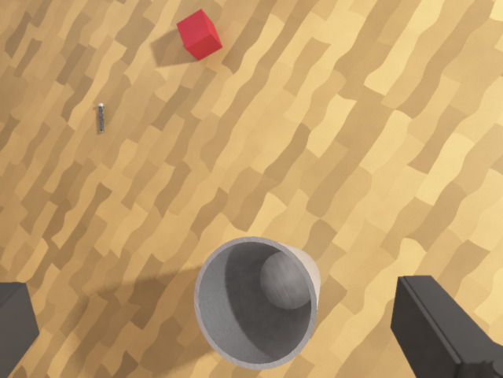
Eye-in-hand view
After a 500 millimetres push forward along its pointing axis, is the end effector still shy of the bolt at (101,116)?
no

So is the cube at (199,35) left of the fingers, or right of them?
From the hand's current position, the cube at (199,35) is to the left.

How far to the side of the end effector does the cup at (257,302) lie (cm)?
Compared with the fingertips, the cup at (257,302) sits off to the side by 1.7 centimetres to the right.

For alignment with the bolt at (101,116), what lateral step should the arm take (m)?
In the left-right direction, the bolt at (101,116) is displaced from the claw by 0.132 metres to the left.

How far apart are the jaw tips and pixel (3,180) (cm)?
Straight-line range from the fingertips to pixel (3,180): 38.8 centimetres.

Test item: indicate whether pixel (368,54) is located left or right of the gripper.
To reach pixel (368,54), the hand has to go right.

